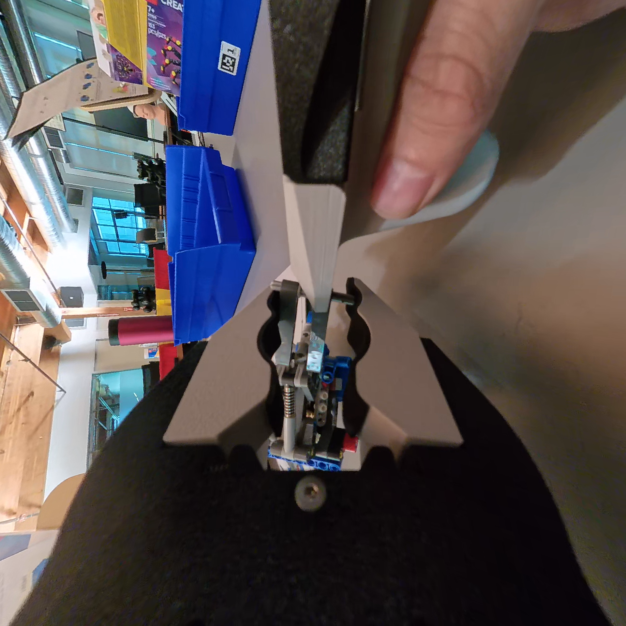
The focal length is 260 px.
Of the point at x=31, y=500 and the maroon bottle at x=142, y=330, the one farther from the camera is the point at x=31, y=500.
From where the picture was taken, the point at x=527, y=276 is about 10.0cm away.
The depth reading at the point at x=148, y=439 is 6.3cm.
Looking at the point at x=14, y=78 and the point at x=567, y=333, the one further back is the point at x=14, y=78.
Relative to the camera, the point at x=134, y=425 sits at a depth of 6.6cm.
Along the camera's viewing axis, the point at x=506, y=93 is 10.3cm out.
